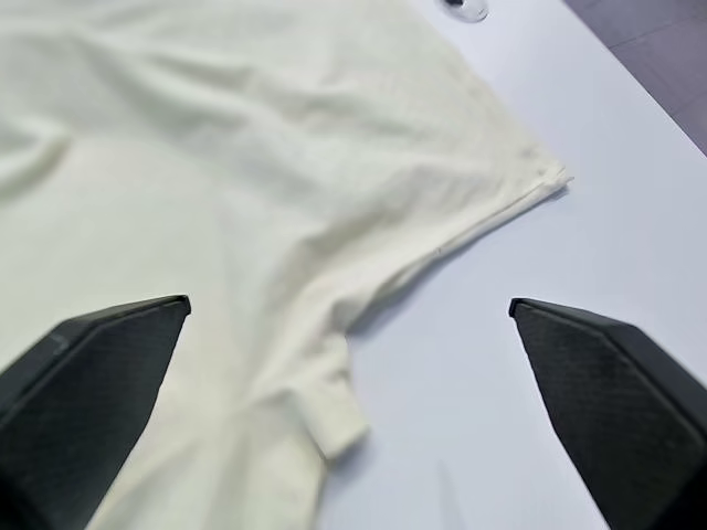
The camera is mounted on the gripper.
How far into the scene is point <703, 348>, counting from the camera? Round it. around 25 centimetres
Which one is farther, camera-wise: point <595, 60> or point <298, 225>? point <595, 60>
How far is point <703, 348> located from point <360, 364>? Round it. around 27 centimetres
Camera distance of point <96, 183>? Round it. around 18 centimetres
